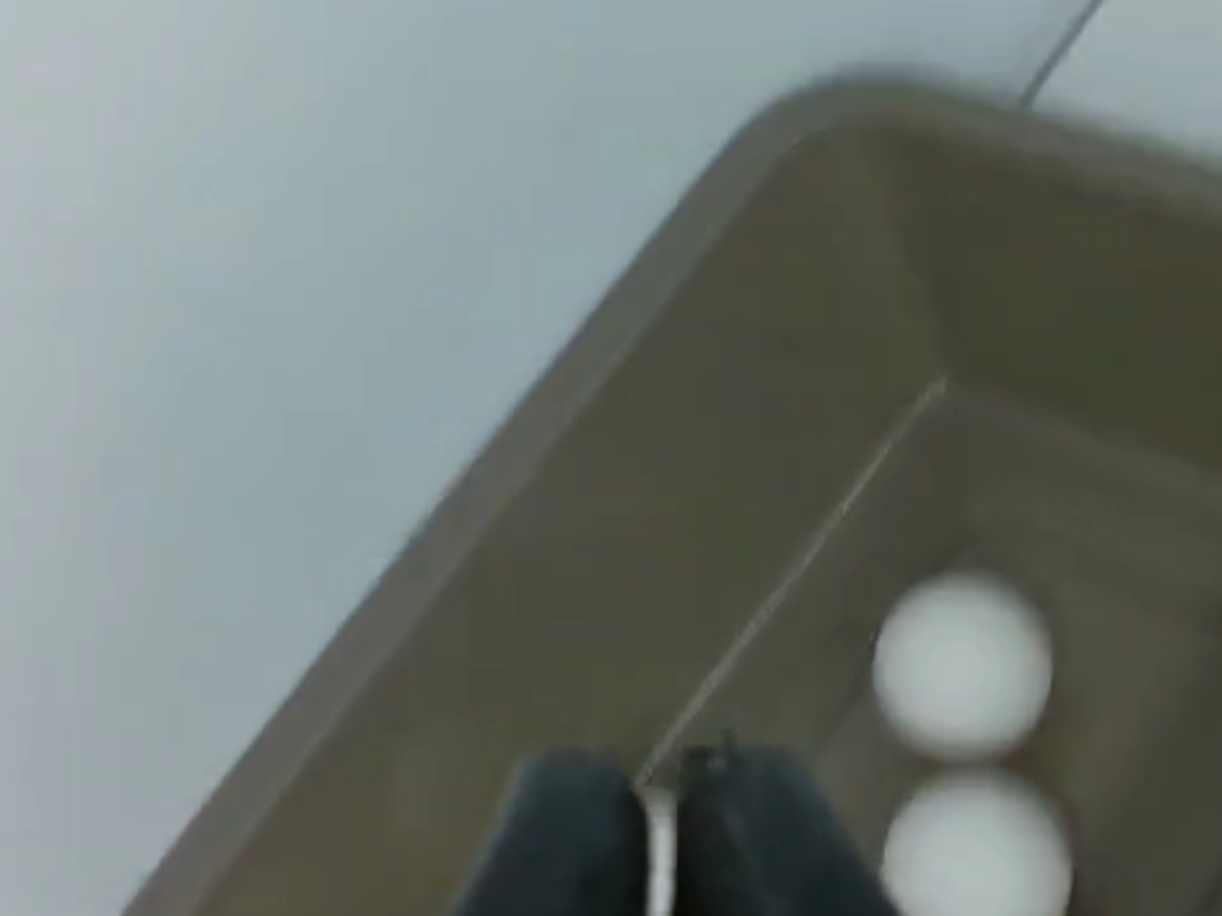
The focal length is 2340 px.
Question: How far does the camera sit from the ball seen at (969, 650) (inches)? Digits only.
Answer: 20.3

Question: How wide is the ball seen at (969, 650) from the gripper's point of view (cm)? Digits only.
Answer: 4.0

